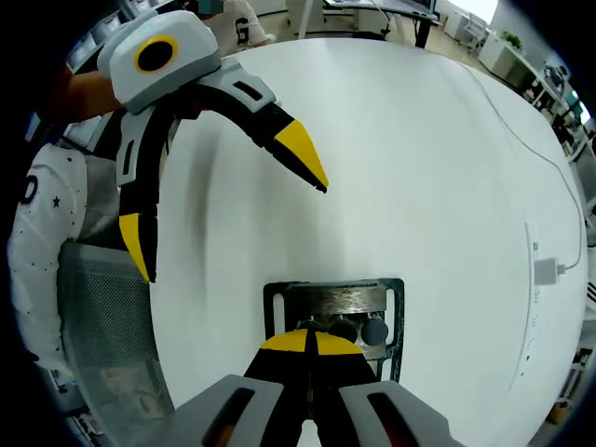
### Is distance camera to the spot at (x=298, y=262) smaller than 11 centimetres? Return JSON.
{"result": false}

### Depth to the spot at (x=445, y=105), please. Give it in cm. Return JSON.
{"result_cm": 21.1}

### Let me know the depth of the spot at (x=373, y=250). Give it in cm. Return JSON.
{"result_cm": 18.7}

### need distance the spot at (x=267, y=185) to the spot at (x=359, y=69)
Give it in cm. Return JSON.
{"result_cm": 26.5}

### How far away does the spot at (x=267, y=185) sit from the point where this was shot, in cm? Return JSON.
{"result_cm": 21.2}

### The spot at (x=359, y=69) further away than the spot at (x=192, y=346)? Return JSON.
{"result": true}

